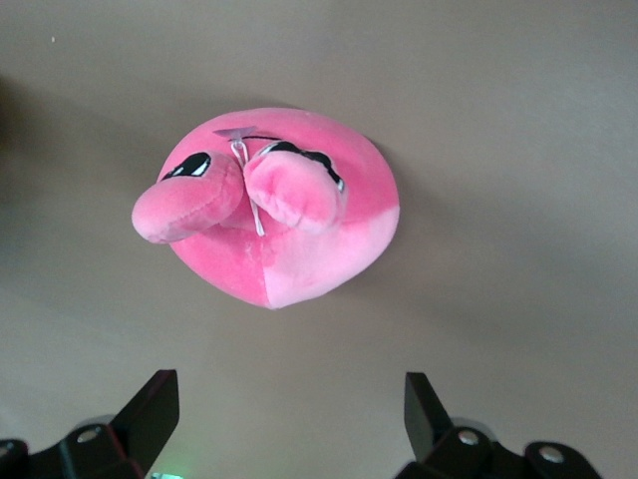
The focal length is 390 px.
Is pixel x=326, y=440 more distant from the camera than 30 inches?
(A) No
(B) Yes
(A) No
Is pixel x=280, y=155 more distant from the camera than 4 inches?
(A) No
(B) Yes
(B) Yes
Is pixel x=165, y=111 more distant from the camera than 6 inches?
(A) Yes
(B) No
(A) Yes
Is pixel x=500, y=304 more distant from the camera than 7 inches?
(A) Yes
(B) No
(A) Yes
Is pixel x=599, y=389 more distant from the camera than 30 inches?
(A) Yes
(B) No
(B) No
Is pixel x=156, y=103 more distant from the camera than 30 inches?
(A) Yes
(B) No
(B) No
